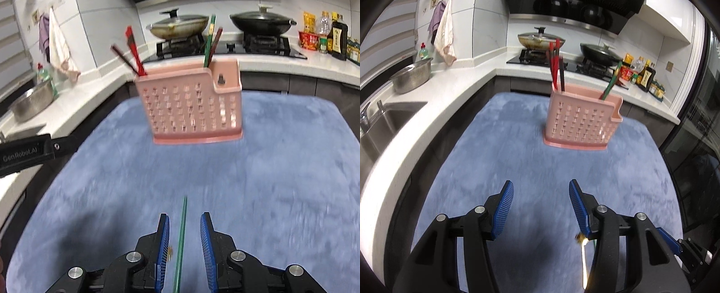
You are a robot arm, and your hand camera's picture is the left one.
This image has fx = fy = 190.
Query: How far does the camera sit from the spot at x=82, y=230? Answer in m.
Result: approx. 0.270 metres
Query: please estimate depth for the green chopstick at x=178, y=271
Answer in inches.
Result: approx. 7.7 inches
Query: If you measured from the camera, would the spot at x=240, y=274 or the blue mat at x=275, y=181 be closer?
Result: the spot at x=240, y=274
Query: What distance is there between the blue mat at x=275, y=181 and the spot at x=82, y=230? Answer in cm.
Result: approx. 32.8 centimetres
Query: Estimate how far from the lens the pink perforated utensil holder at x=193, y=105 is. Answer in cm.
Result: approx. 33.4 centimetres
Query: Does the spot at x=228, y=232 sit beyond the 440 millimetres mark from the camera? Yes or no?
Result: no
